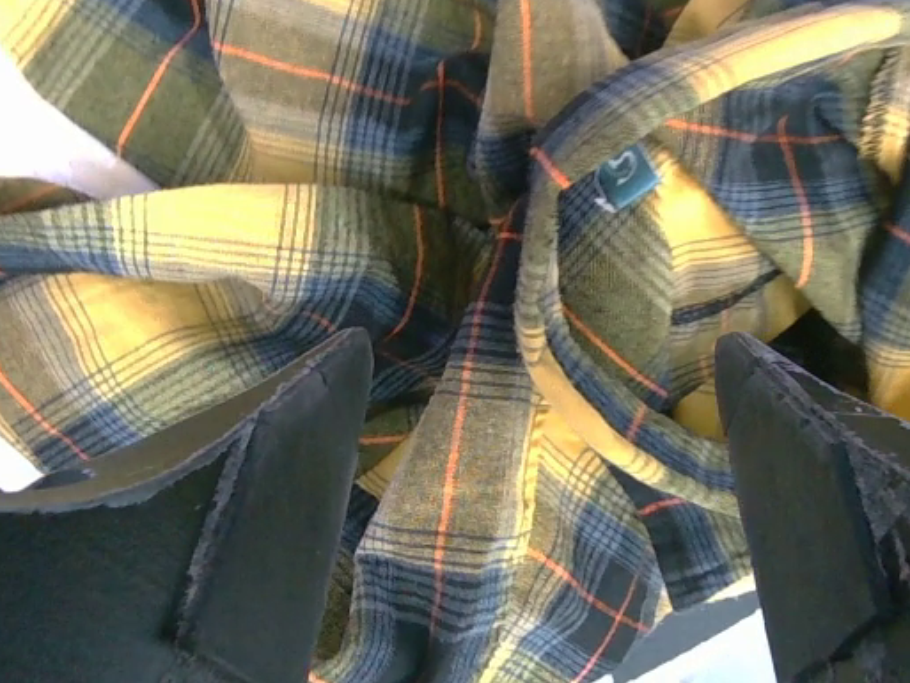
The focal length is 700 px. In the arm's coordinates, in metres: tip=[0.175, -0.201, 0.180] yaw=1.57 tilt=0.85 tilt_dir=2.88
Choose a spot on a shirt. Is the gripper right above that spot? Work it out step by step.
Shirt: at (556, 25)
Going straight down, the gripper lands at: (517, 333)
Gap right in the image ≈ 0.019 m
Gap up in the image ≈ 0.083 m
Image right, in the arm's axes = (cos(yaw), sin(yaw)) = (cos(1.57), sin(1.57)) = (0.001, 1.000)
Image up, in the arm's axes = (-sin(yaw), cos(yaw)) = (-1.000, 0.001)
Move = gap right × image right + gap up × image up = 0.019 × (0.001, 1.000) + 0.083 × (-1.000, 0.001) = (-0.083, 0.019) m
Goal = tip + move = (0.175, -0.201) + (-0.083, 0.019) = (0.092, -0.182) m
Distance to move = √((-0.083)² + 0.019²) = 0.085 m
Lined up (within 0.02 m)? 0.085 ≥ 0.02, so no
